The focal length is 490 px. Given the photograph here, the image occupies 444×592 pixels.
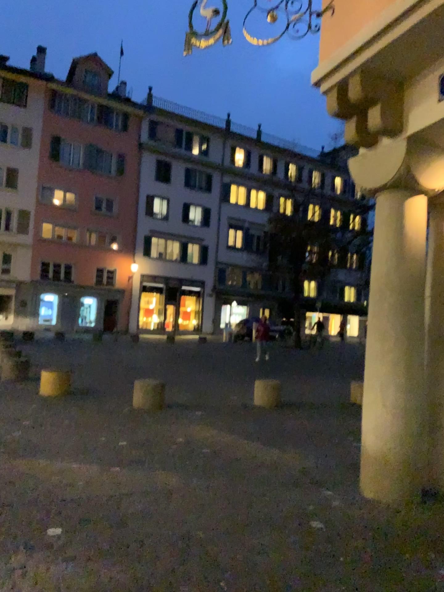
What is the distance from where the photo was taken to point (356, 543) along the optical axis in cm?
318

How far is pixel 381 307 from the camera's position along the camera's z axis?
14.2ft

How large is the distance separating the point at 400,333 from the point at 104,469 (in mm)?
2884

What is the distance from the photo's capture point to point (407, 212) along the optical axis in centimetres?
435

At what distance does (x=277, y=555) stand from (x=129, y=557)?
87 cm

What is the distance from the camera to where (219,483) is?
13.8 ft

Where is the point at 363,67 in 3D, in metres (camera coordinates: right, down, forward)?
(1.11, -1.74, 3.84)

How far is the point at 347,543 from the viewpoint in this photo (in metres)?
3.17

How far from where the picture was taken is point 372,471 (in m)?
4.12

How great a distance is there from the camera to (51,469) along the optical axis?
4.33 m

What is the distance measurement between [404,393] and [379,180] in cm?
187

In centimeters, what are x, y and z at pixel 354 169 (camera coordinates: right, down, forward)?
(123, -111, 454)

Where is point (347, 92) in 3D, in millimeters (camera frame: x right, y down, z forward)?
(1081, -1694, 4227)

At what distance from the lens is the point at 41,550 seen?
285cm

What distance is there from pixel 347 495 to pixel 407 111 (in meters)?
3.23

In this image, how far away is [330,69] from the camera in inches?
165

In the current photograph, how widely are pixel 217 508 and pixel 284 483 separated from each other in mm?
970
